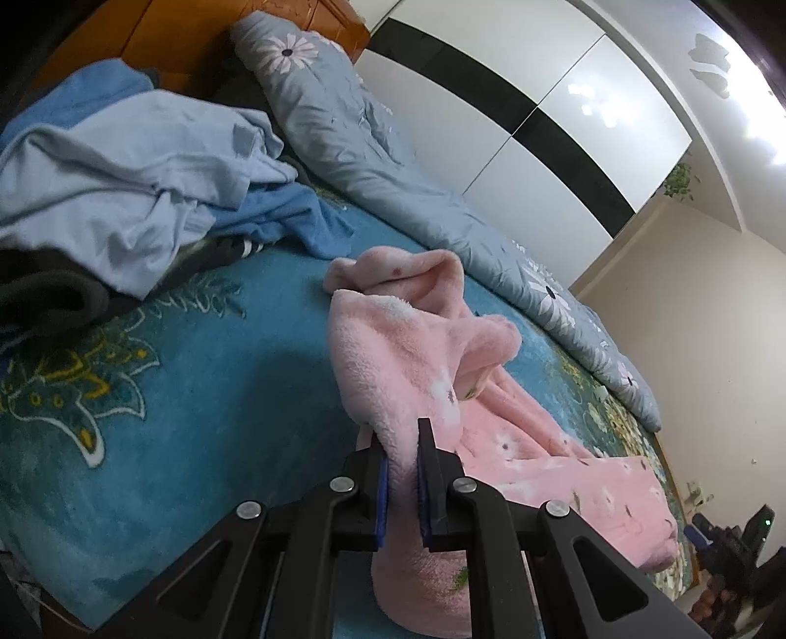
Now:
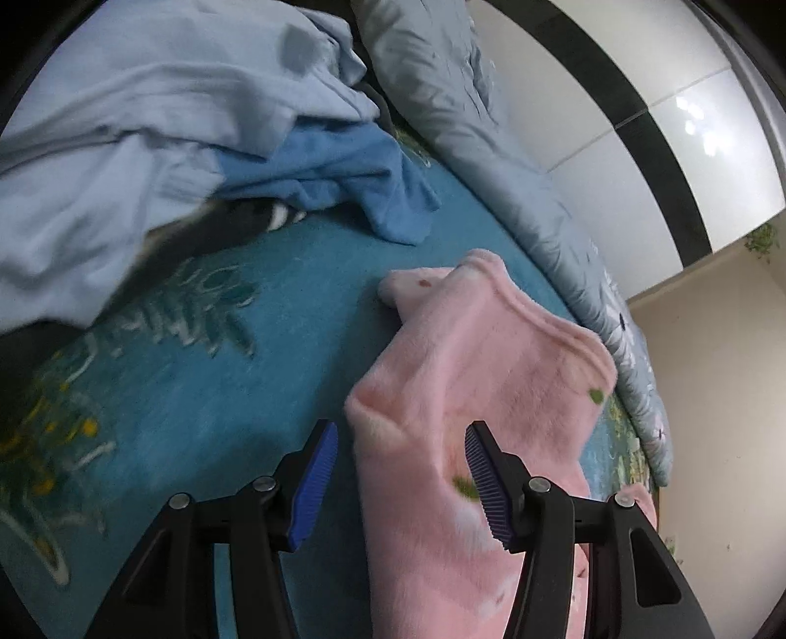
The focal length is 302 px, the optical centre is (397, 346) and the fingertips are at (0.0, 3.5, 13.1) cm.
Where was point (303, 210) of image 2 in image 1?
[262, 243]
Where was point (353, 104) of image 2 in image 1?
[281, 171]
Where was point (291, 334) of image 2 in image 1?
[267, 307]
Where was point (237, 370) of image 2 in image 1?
[237, 324]
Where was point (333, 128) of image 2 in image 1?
[271, 188]
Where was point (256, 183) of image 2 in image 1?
[233, 224]
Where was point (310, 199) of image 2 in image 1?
[265, 235]
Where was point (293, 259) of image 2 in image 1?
[260, 271]
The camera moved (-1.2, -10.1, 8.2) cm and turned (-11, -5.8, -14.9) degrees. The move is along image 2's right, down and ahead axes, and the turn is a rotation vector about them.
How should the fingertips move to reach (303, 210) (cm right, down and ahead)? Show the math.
Match in image 1: (262, 243)
Lens distortion: too large to triangulate
Depth by eye ≈ 19.0 cm
Right of the camera ≈ -6.6 cm
Down from the camera ≈ -9.6 cm
Offset = (right, down, depth) - fingertips = (-6.6, -9.6, 19.0) - (0.0, 3.5, 13.1) = (-6.6, -13.1, 5.9) cm
Between the fingers? no
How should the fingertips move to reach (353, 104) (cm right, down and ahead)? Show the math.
Match in image 1: (281, 171)
Lens distortion: too large to triangulate
Depth by eye ≈ 17.3 cm
Right of the camera ≈ -3.3 cm
Down from the camera ≈ -18.3 cm
Offset = (right, down, depth) - fingertips = (-3.3, -18.3, 17.3) - (0.0, 3.5, 13.1) = (-3.3, -21.8, 4.2) cm
Between the fingers? no
